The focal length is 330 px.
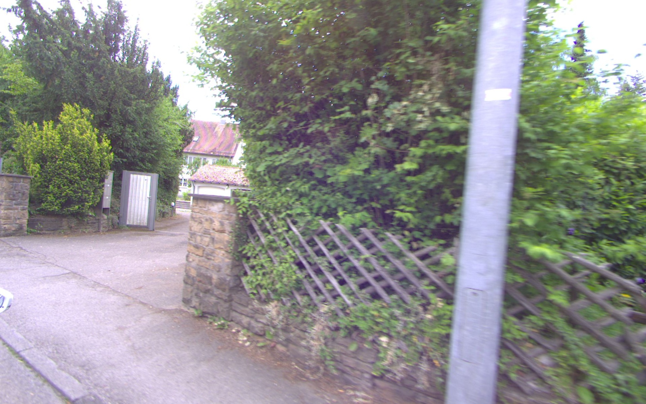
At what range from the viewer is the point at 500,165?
6.09ft

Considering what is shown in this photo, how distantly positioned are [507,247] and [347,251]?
47.8 inches

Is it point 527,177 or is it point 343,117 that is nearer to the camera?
point 527,177

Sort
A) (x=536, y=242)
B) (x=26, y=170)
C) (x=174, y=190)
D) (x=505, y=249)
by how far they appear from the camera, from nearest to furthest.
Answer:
1. (x=505, y=249)
2. (x=536, y=242)
3. (x=26, y=170)
4. (x=174, y=190)

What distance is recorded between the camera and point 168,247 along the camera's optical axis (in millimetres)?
8016

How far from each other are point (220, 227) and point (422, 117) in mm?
2308

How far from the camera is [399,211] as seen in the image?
9.20 ft

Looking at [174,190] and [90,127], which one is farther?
[174,190]

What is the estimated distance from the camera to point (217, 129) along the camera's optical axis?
48278 mm

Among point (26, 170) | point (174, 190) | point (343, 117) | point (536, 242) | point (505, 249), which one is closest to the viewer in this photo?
point (505, 249)

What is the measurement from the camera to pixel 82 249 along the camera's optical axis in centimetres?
679

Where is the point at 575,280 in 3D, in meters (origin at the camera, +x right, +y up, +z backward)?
(1.48, -0.40, -1.97)

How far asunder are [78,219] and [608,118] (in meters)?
10.3

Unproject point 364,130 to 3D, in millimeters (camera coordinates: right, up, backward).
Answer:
(378, 727, -3110)

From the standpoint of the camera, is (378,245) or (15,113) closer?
(378,245)

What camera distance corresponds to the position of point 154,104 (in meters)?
11.7

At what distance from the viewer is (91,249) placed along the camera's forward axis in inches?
269

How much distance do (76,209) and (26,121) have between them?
3.51 m

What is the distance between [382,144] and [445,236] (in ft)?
3.04

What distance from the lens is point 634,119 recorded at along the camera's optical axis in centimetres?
201

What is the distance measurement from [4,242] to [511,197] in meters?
8.96

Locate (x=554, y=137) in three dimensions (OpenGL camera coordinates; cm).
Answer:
(161, 49, -232)

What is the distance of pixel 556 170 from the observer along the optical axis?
6.88 ft
